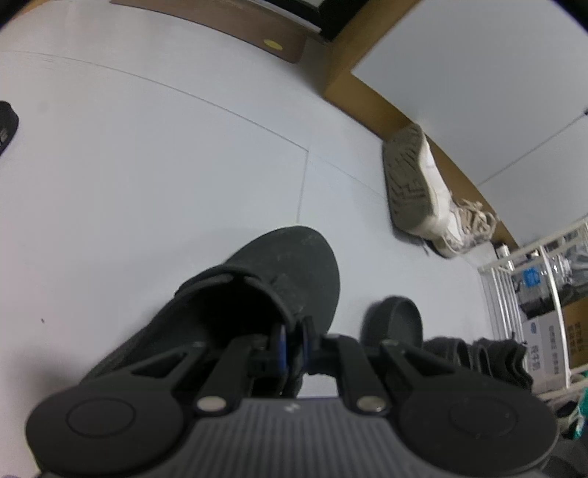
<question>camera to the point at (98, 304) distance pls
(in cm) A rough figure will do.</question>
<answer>Around 19 cm.</answer>
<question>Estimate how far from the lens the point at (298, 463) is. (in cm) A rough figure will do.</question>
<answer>About 4 cm from the camera.</answer>
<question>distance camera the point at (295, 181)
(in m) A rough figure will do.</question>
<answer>Looks like 0.38 m.</answer>
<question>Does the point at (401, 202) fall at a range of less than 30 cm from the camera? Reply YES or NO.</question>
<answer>NO</answer>
